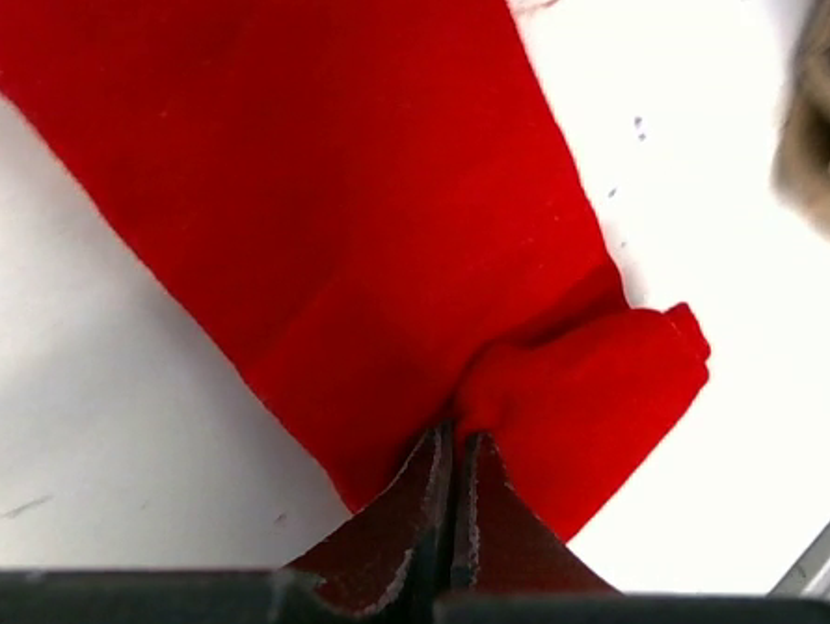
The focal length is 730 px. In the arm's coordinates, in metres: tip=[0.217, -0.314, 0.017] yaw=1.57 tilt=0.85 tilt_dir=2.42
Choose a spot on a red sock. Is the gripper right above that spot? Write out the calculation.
Red sock: at (291, 97)
Spot straight below the gripper: (437, 430)
Offset right in the image: about -0.030 m
Offset up in the image: about 0.066 m
Image right, in the arm's axes = (cos(yaw), sin(yaw)) = (cos(1.57), sin(1.57)) = (0.001, 1.000)
Image up, in the arm's axes = (-sin(yaw), cos(yaw)) = (-1.000, 0.001)
Move = offset right * image right + offset up * image up = -0.030 * (0.001, 1.000) + 0.066 * (-1.000, 0.001) = (-0.066, -0.030) m
Goal = tip + move = (0.217, -0.314) + (-0.066, -0.030) = (0.151, -0.344) m
Distance to move = sqrt((-0.066)^2 + (-0.030)^2) = 0.072 m
Lined up (within 0.02 m)? 0.072 >= 0.02, so no
